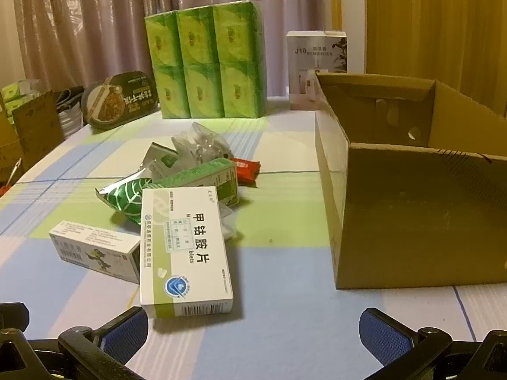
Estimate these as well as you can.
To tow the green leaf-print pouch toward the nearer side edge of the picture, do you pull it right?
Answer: No
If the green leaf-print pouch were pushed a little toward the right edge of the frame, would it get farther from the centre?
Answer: No
